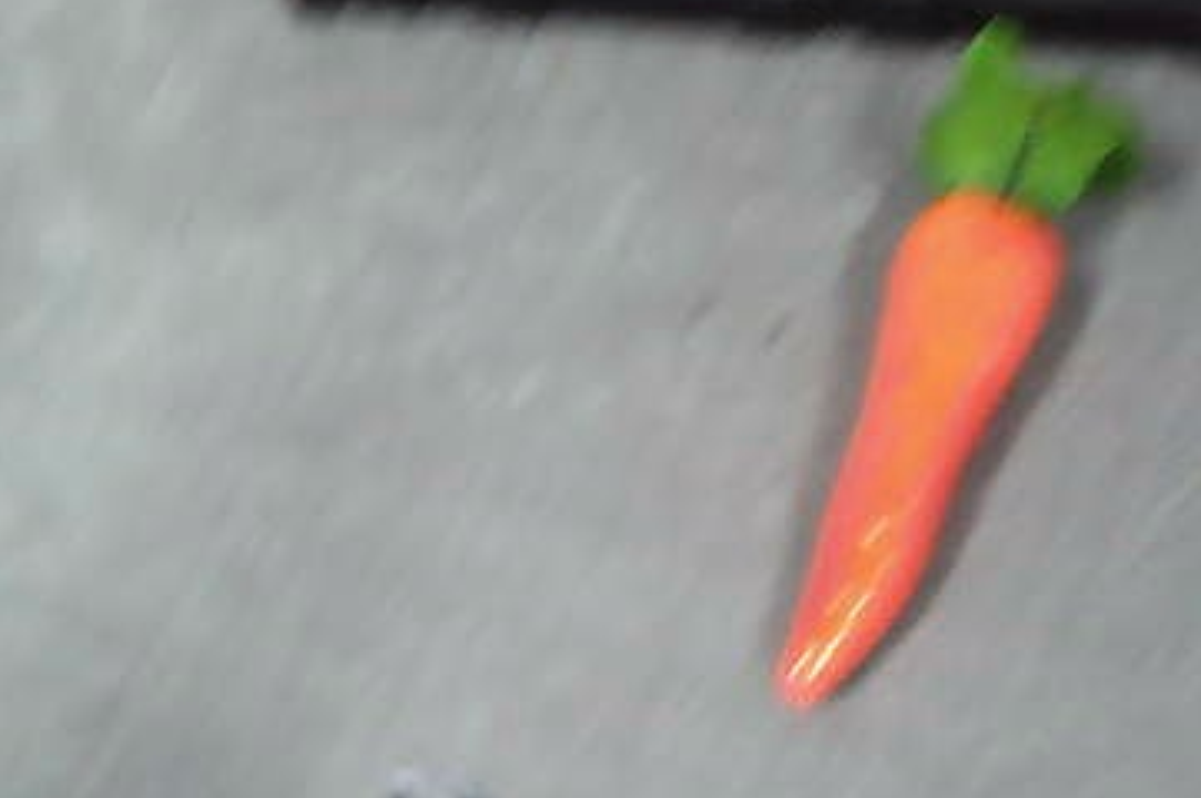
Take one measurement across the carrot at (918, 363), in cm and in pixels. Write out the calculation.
Actual size ≈ 14.3 cm
Edges: (798, 599), (1060, 87)
Apparent size = √((1060 - 798)² + (599 - 87)²) = 575 px
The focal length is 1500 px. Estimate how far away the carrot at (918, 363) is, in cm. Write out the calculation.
Distance from the camera = focal length × actual size / apparent size = 1500 × 14.3 / 575 = 37.3 cm
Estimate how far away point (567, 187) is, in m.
0.476
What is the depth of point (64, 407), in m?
0.501
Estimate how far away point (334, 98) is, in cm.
52.9
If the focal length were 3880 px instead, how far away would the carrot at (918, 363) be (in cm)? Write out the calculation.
Distance from the camera = focal length × actual size / apparent size = 3880 × 14.3 / 575 = 96.5 cm
